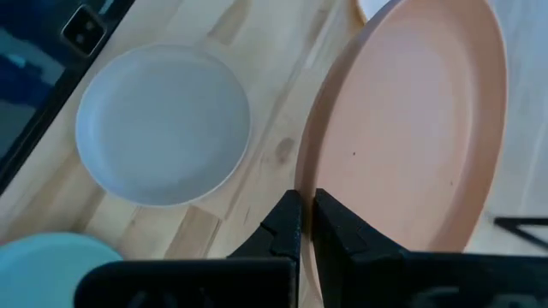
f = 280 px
In the depth comparison of the spot at pixel <370, 202> and the spot at pixel <76, 283>, the closer one is the spot at pixel <370, 202>.
The image puts the spot at pixel <171, 210> at a depth of 0.30 m.
The real-world distance between the spot at pixel <370, 202> and the spot at pixel <288, 105> is approximately 0.22 m.
Between the spot at pixel <376, 68> and the spot at pixel <282, 13>, the lens is nearest to the spot at pixel <376, 68>.
Seen from the camera, the spot at pixel <188, 228> lies at a depth of 0.30 m.
The spot at pixel <288, 105> appears at a camera distance of 0.34 m.
